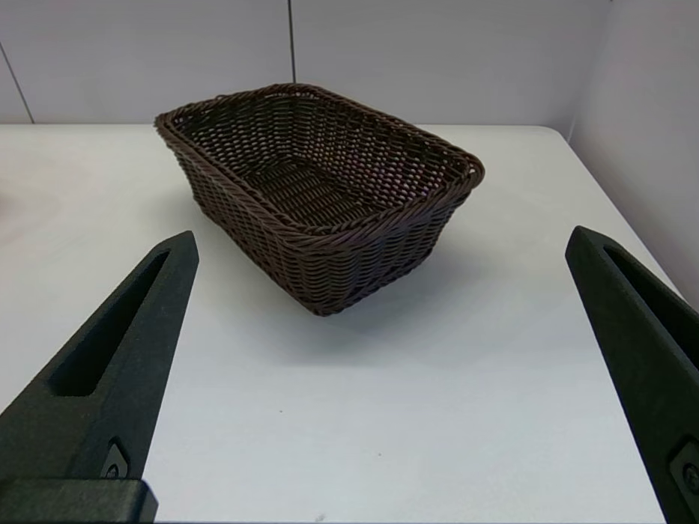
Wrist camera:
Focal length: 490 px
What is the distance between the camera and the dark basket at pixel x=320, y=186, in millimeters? 519
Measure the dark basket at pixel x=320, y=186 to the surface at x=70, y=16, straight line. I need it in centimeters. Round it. 40
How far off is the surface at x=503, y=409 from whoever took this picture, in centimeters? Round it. 31
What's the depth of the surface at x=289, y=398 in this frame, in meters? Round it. 0.32
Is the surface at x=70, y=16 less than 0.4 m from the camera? No
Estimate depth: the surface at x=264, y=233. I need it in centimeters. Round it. 35
